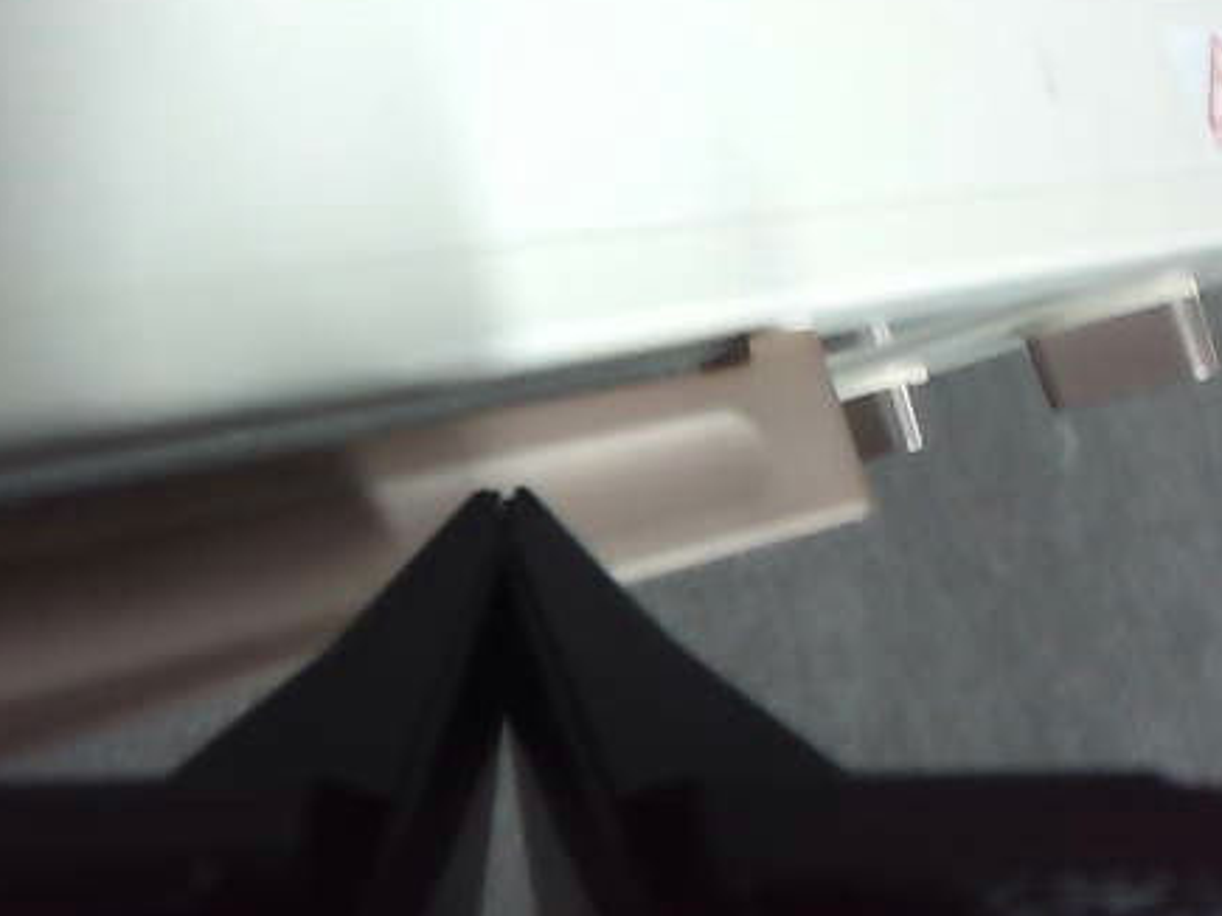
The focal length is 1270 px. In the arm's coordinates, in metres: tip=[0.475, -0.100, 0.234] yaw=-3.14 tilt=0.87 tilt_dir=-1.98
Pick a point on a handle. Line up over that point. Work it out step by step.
Handle: at (316, 540)
Spot straight below the gripper: (120, 735)
Gap right in the image ≈ -0.013 m (as if seen from straight overhead; perspective puts the point's pixel right of the landing spot)
Gap up in the image ≈ 0.007 m
Image right, in the arm's axes = (cos(yaw), sin(yaw)) = (cos(-3.14), sin(-3.14)) = (-1.000, -0.002)
Image up, in the arm's axes = (-sin(yaw), cos(yaw)) = (0.002, -1.000)
Move = gap right · image right + gap up · image up = -0.013 · (-1.000, -0.002) + 0.007 · (0.002, -1.000) = (0.013, -0.007) m
Goal = tip + move = (0.475, -0.100) + (0.013, -0.007) = (0.488, -0.107) m
Distance to move = √(0.013² + (-0.007)²) = 0.015 m
Lined up already (within 0.02 m)? 0.015 < 0.02, so yes
